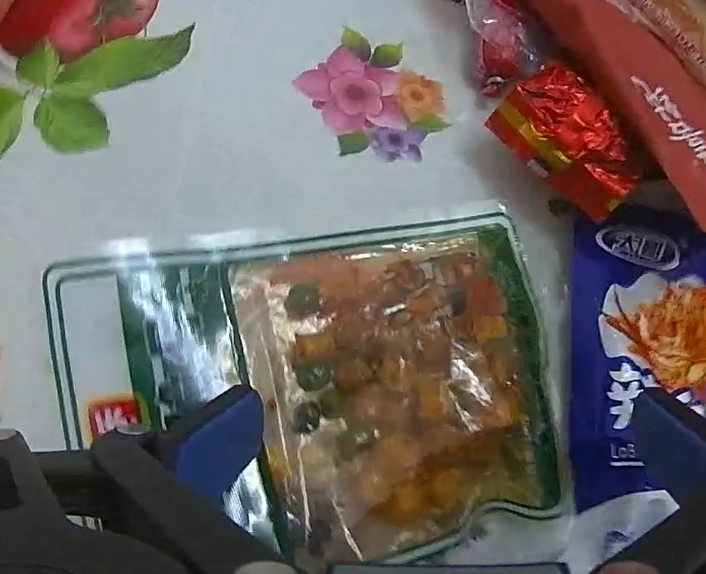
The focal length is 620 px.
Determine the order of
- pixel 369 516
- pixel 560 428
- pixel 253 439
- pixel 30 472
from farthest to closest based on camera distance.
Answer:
pixel 560 428
pixel 369 516
pixel 253 439
pixel 30 472

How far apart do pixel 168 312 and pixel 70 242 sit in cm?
3.7

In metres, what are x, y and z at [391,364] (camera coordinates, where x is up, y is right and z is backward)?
(-0.023, 0.011, -0.181)

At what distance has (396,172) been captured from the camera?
208 millimetres

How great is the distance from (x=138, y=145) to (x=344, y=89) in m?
0.076

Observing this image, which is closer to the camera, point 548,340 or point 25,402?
point 25,402

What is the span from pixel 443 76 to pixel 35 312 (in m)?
0.170

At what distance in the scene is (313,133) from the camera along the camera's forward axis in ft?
0.669

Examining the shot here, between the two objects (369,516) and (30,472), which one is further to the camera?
(369,516)

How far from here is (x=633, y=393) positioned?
0.186 meters

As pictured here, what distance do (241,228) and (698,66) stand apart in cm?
23.1

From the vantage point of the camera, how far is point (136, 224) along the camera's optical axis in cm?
17.7

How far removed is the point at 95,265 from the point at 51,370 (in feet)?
0.108

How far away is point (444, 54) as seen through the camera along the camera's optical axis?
0.234 m

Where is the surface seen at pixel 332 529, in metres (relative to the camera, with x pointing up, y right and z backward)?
(-0.066, -0.007, -0.161)

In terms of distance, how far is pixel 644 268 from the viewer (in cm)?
20.0

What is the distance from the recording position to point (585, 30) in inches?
7.82

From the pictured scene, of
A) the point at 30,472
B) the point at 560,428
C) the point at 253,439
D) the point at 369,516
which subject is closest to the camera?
the point at 30,472

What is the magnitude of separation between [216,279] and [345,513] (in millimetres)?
75

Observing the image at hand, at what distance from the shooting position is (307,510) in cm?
16.1

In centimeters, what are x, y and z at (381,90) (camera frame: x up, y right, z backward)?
(7.2, 0.9, -21.9)

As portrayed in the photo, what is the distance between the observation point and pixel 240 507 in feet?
0.511

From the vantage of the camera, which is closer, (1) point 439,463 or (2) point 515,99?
(1) point 439,463
